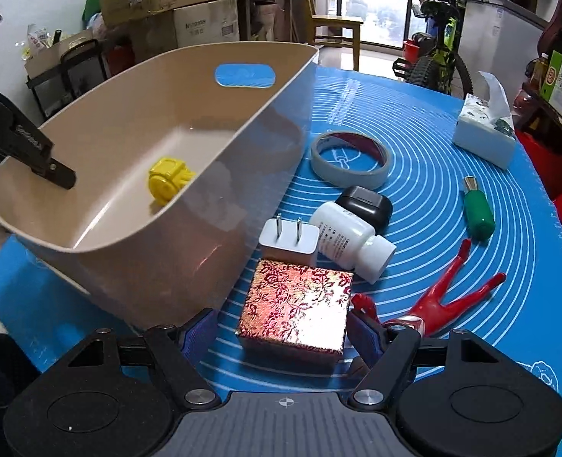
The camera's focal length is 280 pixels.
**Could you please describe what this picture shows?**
A table with a blue patterned cloth holds a large open bin with a small yellow item inside, a shiny red box, a white plug, a roll of tape, red-handled pliers and other small items, with black gripper parts at the edges of the view.

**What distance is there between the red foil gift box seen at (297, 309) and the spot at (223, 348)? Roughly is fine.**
Approx. 6 cm

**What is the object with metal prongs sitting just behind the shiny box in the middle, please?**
A white charger plug

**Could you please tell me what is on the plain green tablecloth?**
The tablecloth is actually blue with a pattern of white lines, and it holds a bin, a red box, a roll of tape and other small items.

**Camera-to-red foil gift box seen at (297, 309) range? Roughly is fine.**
Approx. 15 cm

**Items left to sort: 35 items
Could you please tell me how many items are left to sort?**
There are 35 items left to sort.

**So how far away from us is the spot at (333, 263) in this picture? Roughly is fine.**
Approx. 21 cm

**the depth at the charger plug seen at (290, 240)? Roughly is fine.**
Approx. 17 cm

